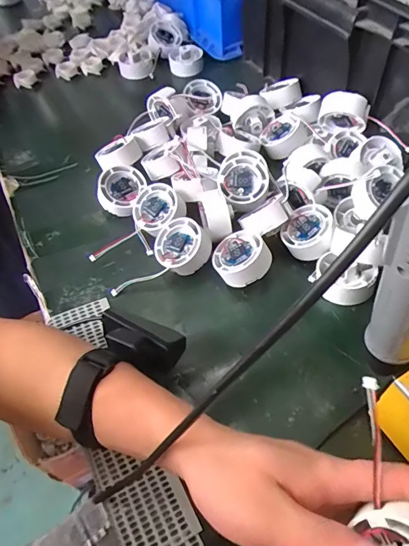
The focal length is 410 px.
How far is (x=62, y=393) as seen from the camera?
0.937ft

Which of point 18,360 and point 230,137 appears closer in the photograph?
point 18,360

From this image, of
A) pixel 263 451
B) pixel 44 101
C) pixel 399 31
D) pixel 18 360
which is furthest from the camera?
pixel 44 101

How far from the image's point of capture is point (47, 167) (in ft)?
1.778

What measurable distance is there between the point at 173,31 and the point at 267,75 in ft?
0.643

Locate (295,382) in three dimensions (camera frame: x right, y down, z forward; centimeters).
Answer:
(7.8, 9.4, 34.7)

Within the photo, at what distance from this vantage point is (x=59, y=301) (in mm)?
414

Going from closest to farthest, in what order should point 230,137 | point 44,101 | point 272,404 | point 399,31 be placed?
point 272,404 < point 399,31 < point 230,137 < point 44,101

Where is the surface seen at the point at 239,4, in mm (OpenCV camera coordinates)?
(52, -395, 598)

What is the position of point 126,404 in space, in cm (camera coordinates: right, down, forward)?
(-5.2, 8.8, 27.0)

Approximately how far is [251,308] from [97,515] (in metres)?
0.309

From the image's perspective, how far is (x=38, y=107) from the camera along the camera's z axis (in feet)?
2.140

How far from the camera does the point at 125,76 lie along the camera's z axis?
0.667m

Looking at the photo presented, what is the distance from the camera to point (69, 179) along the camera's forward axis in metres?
0.530

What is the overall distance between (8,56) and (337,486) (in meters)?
0.863

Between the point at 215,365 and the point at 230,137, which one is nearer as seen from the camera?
the point at 215,365

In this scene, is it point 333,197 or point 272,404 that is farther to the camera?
point 333,197

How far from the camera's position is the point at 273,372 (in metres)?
0.352

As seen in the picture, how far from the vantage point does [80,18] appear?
805 mm

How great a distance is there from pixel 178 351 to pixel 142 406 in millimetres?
75

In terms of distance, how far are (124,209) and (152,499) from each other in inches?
11.48

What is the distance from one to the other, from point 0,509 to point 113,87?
101.0 cm

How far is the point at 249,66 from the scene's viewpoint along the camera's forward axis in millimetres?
646
